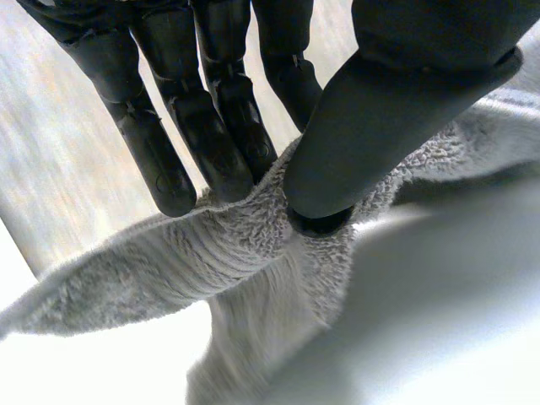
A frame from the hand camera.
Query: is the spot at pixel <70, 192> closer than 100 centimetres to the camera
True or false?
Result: True.
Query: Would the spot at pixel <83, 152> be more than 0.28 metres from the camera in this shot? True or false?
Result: True.
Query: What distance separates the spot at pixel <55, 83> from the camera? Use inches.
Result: About 22.1 inches from the camera.
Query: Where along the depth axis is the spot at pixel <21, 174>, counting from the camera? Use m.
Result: 0.575 metres or so.
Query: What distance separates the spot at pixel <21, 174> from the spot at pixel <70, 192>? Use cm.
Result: Close to 8.4 centimetres.
